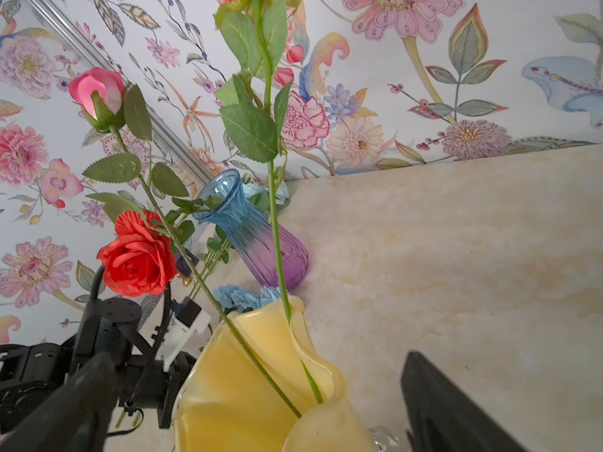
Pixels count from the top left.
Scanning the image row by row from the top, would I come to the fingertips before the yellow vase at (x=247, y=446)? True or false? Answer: True
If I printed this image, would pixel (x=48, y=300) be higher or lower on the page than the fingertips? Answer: Higher
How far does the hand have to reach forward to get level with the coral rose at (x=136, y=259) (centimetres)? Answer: 19.8 centimetres
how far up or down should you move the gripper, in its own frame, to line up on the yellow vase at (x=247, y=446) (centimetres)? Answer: Down 20.4 centimetres
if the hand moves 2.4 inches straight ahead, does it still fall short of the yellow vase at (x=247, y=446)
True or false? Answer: True
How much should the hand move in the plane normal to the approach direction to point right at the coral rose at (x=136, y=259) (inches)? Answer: Left 4.9 inches, down 4.3 inches
